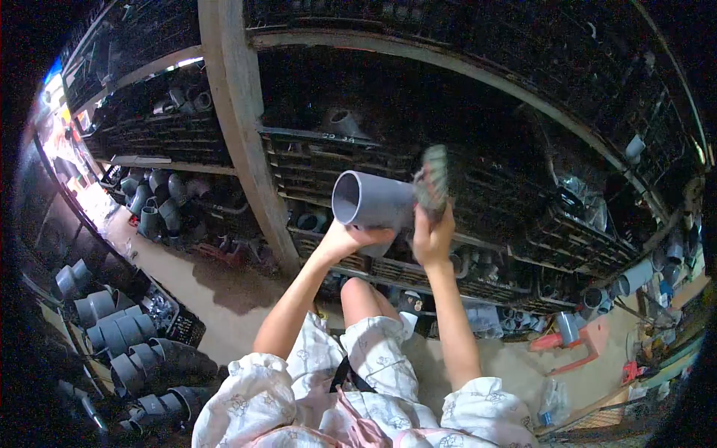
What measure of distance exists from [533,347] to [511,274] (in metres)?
0.68

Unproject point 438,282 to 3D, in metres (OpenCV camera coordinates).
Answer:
(0.104, 0.087, 0.328)

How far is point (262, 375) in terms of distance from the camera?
0.21m

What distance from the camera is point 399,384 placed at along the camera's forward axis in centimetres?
39.5

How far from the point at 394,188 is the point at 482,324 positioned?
85.9 cm

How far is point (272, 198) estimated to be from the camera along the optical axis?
22.07 inches

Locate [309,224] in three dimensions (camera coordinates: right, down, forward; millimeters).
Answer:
(-191, 0, 709)

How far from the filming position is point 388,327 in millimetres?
525

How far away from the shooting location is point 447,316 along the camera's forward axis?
324 millimetres

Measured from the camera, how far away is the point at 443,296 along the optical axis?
12.96 inches

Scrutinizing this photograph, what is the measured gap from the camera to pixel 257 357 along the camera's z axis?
24.6cm

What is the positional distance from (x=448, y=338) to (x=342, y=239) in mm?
229

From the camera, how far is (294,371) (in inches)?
15.98

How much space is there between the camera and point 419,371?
1009mm

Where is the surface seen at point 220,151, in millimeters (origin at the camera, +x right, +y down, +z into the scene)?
(-384, -186, 479)
